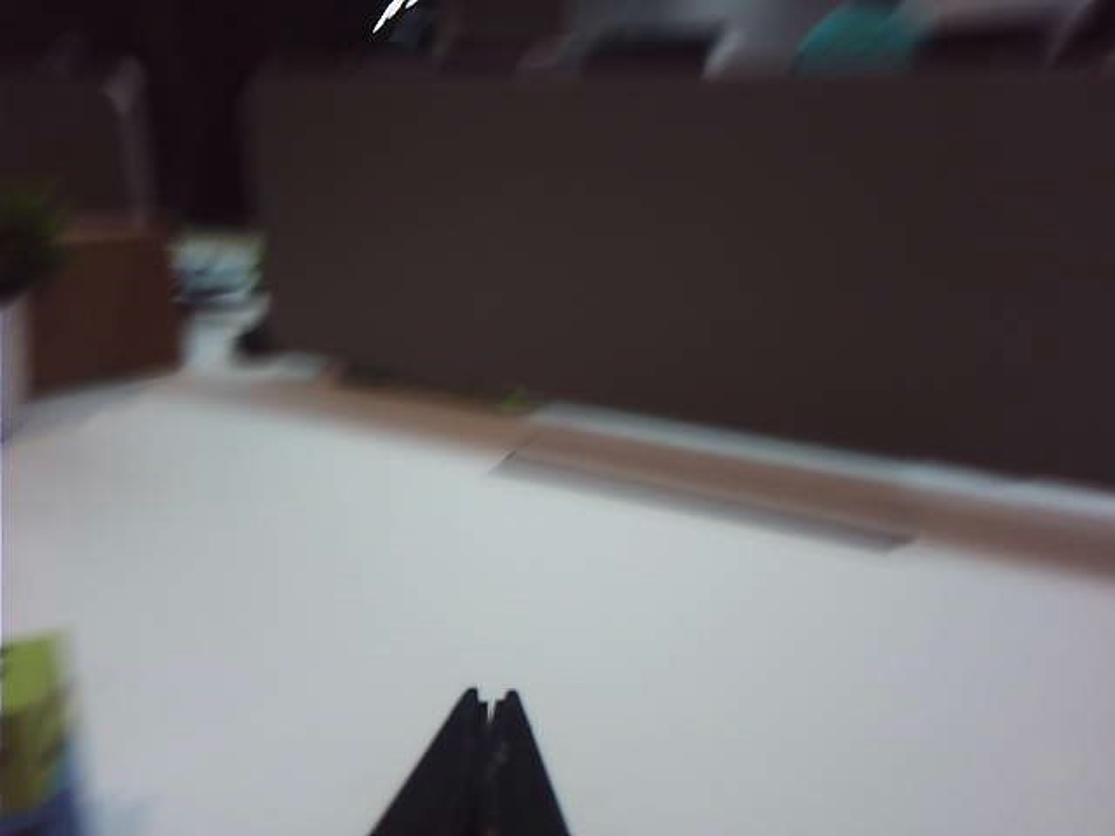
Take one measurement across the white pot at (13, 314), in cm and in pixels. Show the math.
Real size ≈ 13.6 cm
Edge pixels: (14, 300), (14, 427)
Size in pixels = 427 − 300 = 127 px
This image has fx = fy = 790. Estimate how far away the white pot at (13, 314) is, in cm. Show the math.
Distance from the camera = focal length × real size ÷ size in pixels = 790 × 13.6 ÷ 127 = 84.6 cm
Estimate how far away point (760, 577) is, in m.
0.599
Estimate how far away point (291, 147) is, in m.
0.908
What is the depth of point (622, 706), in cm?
47.1
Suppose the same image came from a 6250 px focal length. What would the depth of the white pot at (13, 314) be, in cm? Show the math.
Distance from the camera = focal length × real size ÷ size in pixels = 6250 × 13.6 ÷ 127 = 669.3 cm
